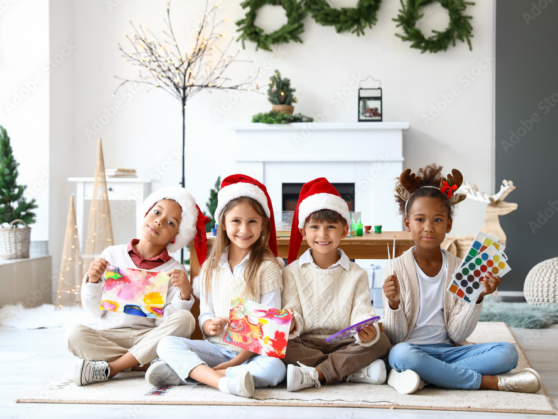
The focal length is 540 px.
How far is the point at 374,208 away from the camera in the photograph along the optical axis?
4.23m

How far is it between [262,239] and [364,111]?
238cm

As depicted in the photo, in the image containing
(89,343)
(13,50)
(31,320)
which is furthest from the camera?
(13,50)

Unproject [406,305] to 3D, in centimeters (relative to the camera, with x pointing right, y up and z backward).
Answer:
(48, -36, -203)

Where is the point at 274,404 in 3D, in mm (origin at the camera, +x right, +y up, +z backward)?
(-14, -630, -1748)

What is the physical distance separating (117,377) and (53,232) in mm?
2335

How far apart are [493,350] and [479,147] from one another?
272cm

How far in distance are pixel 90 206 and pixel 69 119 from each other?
2.35ft

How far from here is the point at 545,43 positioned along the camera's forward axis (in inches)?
164

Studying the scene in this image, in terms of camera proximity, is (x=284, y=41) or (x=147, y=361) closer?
(x=147, y=361)

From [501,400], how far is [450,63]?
3143 mm

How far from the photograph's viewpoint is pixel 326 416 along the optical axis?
5.43 feet

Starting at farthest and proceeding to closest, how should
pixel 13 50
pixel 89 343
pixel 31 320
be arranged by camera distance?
pixel 13 50, pixel 31 320, pixel 89 343

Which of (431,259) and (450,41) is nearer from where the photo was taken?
(431,259)

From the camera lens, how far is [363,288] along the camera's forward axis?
204cm

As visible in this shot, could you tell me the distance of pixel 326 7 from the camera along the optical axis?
4226 mm

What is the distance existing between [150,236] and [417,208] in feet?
3.42

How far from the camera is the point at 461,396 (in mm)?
1805

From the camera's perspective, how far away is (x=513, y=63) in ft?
13.8

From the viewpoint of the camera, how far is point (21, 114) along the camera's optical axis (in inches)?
154

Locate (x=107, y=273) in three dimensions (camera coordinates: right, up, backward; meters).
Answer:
(-0.64, -0.24, -2.03)

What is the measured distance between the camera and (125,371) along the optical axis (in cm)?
213

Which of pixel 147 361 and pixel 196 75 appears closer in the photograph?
pixel 147 361
